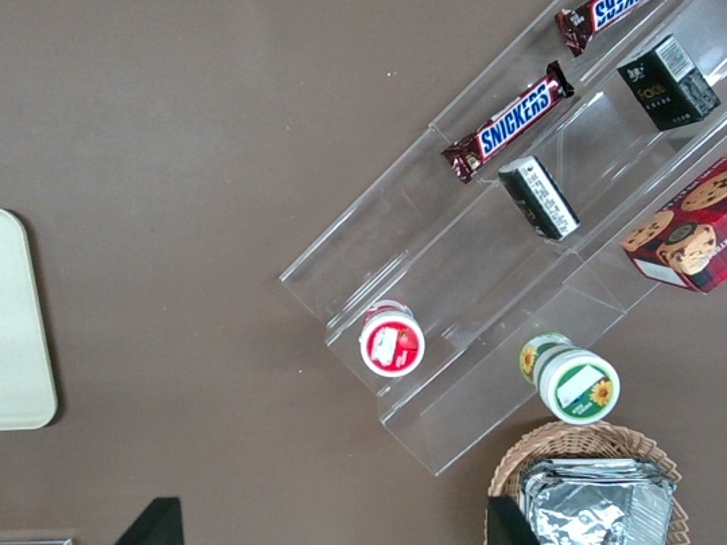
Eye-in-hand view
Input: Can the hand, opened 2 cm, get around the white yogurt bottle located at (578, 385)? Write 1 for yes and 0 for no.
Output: 0
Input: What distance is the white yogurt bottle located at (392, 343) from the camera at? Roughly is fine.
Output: Estimated at 41 cm.
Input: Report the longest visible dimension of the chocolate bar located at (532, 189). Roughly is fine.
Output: 7 cm, roughly.
